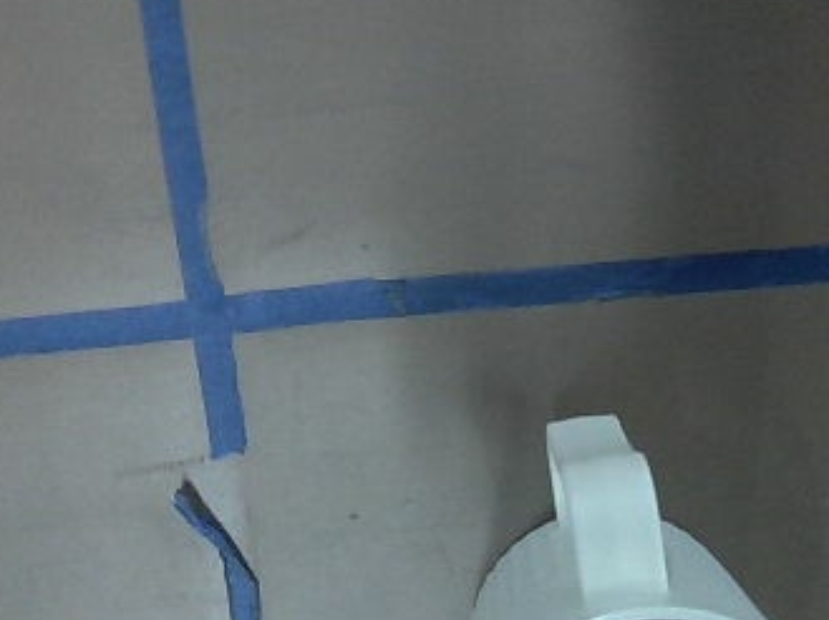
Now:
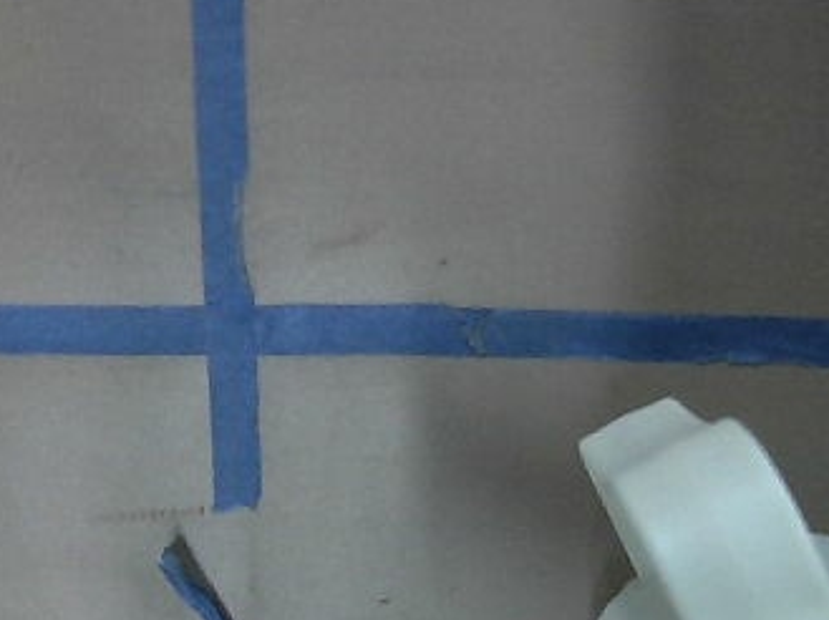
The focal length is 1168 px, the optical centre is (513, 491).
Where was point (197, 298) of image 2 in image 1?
[180, 295]
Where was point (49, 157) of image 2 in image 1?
[56, 199]
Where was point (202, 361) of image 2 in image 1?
[190, 343]
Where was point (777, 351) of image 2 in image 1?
[632, 286]
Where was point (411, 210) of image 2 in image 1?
[336, 209]
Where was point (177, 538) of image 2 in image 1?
[185, 483]
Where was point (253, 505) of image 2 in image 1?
[241, 451]
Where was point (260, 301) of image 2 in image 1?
[228, 291]
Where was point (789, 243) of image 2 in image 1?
[629, 201]
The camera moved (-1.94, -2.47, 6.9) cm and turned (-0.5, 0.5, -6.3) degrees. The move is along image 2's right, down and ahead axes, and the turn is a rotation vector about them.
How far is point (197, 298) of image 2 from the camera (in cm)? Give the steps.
Same point in image 1: (180, 295)
Lens distortion: small
With the camera's turn undone = (180, 295) rotated by (0.5, -0.5, 6.3) degrees = (193, 248)
Parallax in y = 248 − 298 = -50 px
Pixels from centre = 248 − 491 = -243 px
Depth = (focal length × move down − pixels from centre × move ahead) ÷ parallax = (1168 × (-2.47) − (-243) × 6.9) ÷ (-50) = (-2884.96 − (-1676.7)) ÷ (-50) = -1208.26 ÷ (-50) = 24.2 cm
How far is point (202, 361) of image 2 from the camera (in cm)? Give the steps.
Same point in image 1: (190, 343)
Lens distortion: small
With the camera's turn undone = (190, 343) rotated by (0.5, -0.5, 6.3) degrees = (197, 297)
Parallax in y = 297 − 361 = -64 px
Pixels from centre = 297 − 491 = -194 px
Depth = (focal length × move down − pixels from centre × move ahead) ÷ parallax = (1168 × (-2.47) − (-194) × 6.9) ÷ (-64) = (-2884.96 − (-1338.6)) ÷ (-64) = -1546.36 ÷ (-64) = 24.2 cm
